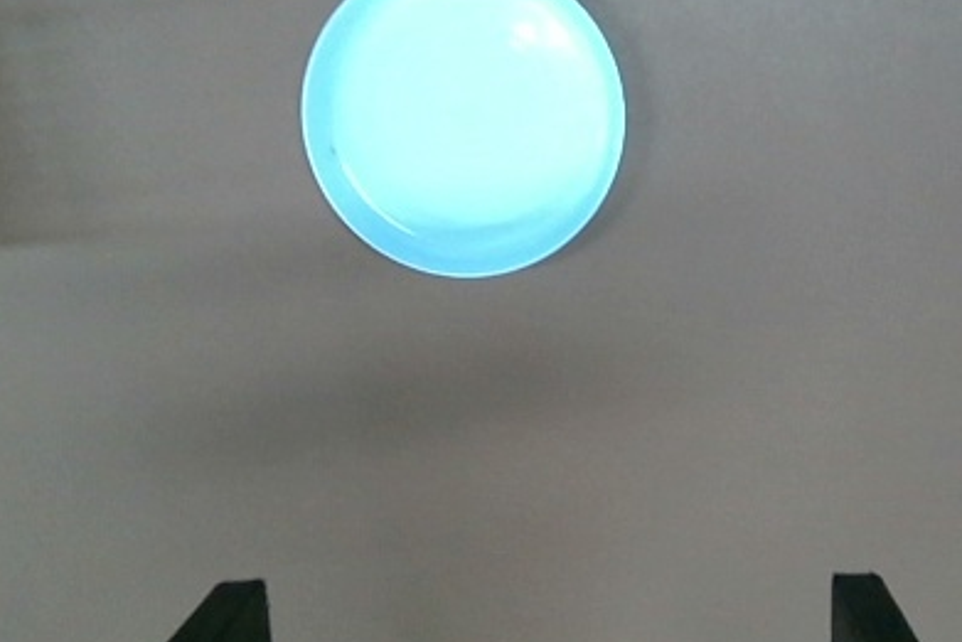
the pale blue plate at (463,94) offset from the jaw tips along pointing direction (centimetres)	40.6
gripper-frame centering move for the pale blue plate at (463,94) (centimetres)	left by 7.3, up by 10.2
